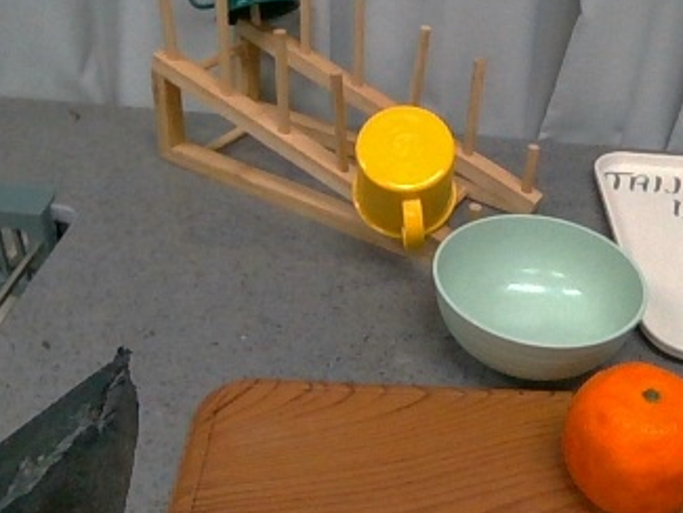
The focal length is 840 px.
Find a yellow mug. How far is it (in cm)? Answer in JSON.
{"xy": [406, 144], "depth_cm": 56.9}
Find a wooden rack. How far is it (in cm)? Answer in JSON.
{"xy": [228, 78], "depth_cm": 69.2}
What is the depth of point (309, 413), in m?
0.48
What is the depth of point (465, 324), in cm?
49.9
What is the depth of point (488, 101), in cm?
79.0
